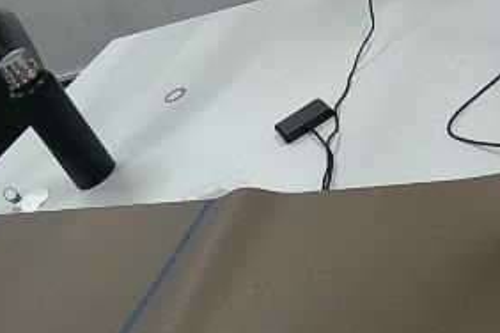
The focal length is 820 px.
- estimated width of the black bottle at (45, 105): 6.7 cm.
